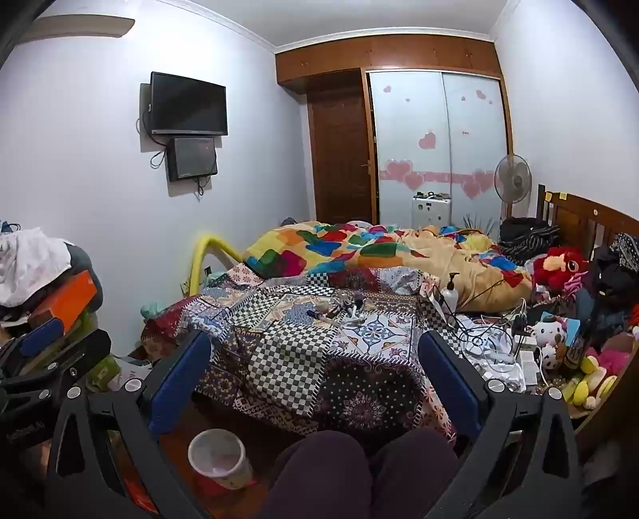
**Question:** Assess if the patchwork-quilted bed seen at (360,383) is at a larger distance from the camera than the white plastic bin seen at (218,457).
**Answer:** no

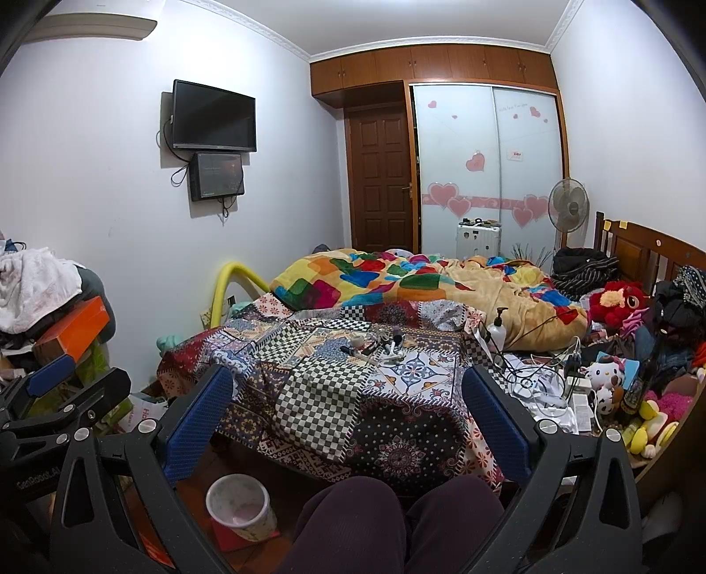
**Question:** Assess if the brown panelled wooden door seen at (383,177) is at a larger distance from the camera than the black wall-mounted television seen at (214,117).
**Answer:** yes

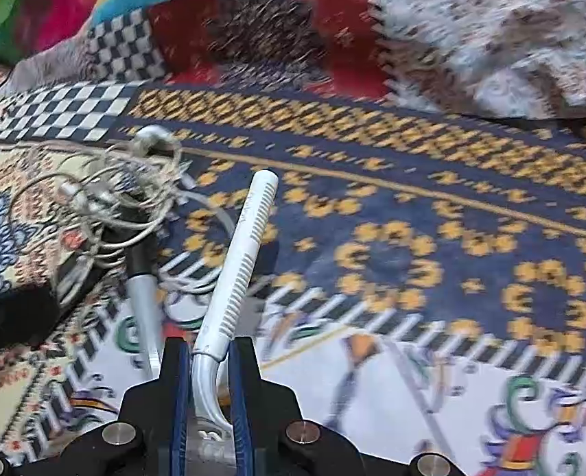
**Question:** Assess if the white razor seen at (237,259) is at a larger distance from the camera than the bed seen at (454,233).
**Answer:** no

